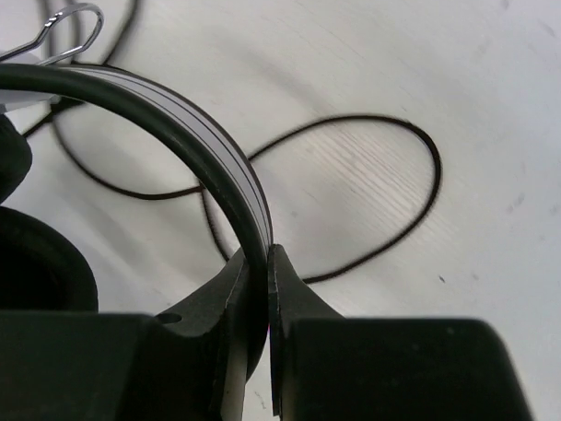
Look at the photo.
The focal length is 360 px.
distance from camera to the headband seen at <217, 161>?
The camera is 0.112 meters from the headband seen at <217, 161>.
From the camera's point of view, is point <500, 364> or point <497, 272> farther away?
Point <497, 272>.
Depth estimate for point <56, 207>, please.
I'd say 0.281 meters.
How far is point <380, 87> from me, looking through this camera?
Estimated at 0.239 meters.
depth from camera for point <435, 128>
0.236 meters or so.
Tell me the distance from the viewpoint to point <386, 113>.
I'd say 0.240 meters.
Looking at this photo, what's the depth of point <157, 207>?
Roughly 0.269 meters.
